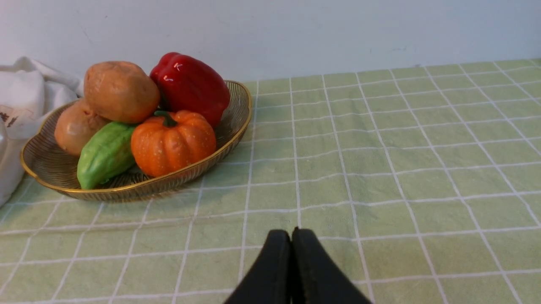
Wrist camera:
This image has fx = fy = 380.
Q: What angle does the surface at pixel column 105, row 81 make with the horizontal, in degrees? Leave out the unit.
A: 57
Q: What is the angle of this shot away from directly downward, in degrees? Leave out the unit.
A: 54
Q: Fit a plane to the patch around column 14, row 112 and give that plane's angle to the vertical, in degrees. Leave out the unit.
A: 84
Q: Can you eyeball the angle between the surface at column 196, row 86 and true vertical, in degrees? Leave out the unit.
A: 16
